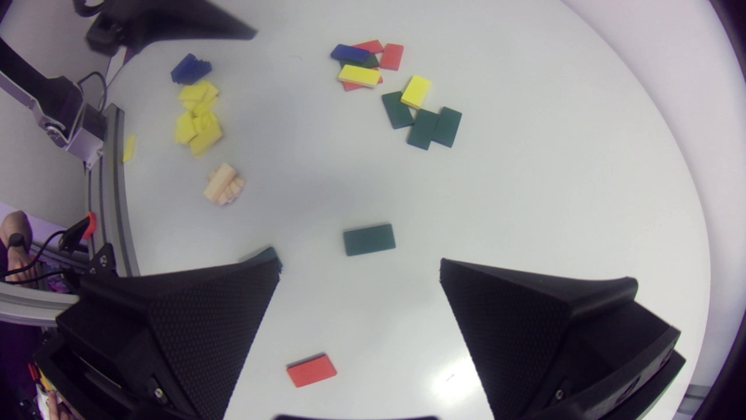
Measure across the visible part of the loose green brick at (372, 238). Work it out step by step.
Physical size ≈ 4.3 cm
Edges: (344, 243), (394, 235)
Size in the image = √((394 − 344)² + (243 − 235)²) = 51 px
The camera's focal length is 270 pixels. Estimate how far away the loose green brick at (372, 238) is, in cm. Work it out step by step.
Distance from the camera = focal length × physical size / size in the image = 270 × 4.3 / 51 = 22.8 cm
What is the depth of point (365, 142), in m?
0.255
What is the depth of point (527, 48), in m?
0.283
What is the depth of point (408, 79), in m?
0.274
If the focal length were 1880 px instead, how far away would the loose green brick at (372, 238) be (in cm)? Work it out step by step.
Distance from the camera = focal length × physical size / size in the image = 1880 × 4.3 / 51 = 158.5 cm
